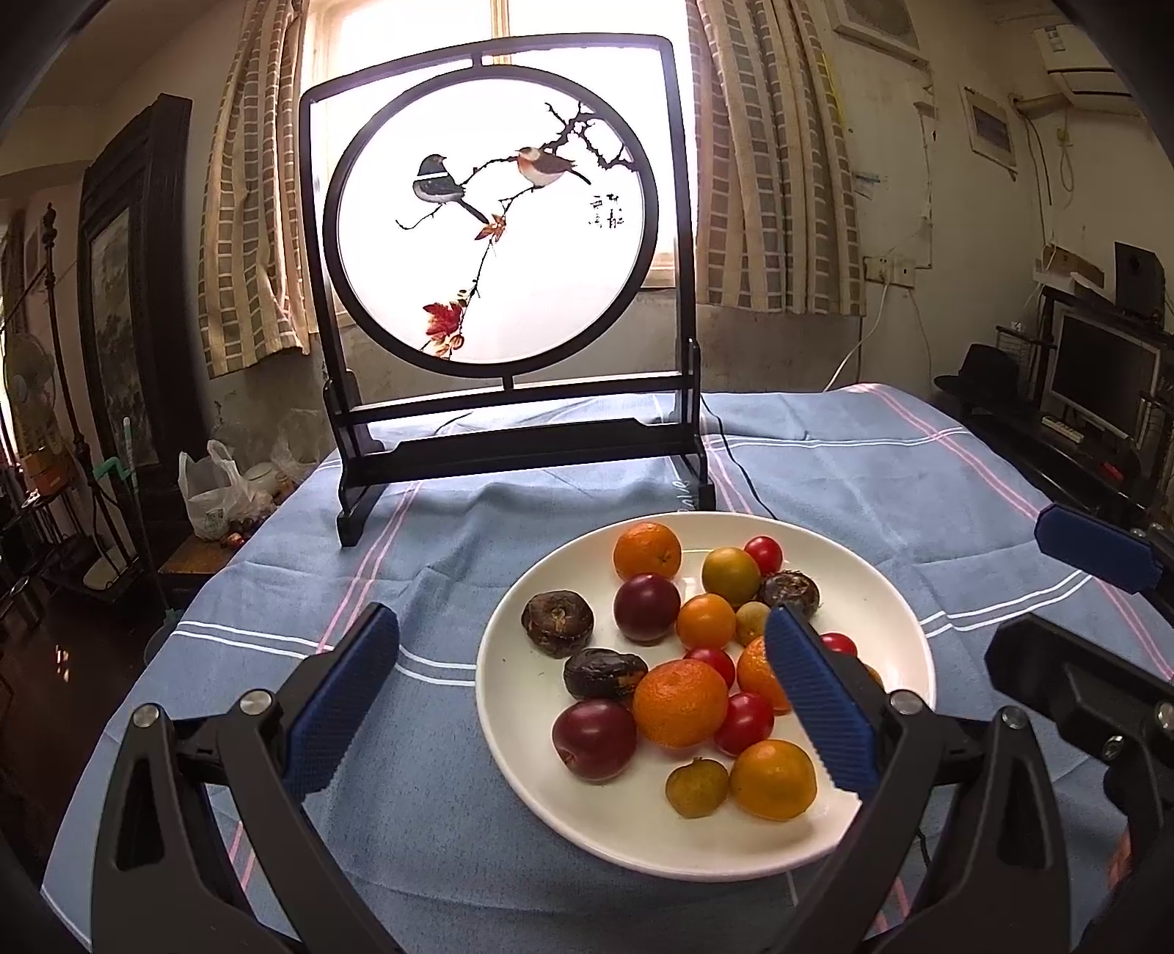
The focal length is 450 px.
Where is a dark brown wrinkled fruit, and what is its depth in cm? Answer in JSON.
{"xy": [556, 617], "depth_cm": 25.3}
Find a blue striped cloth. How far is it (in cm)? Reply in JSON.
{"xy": [430, 833], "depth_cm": 15.8}
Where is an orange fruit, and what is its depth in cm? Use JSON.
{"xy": [679, 704], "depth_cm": 17.3}
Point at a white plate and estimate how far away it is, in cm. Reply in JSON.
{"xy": [625, 823], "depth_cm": 15.8}
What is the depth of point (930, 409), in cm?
53.7
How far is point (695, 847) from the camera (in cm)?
14.1
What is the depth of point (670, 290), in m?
1.013
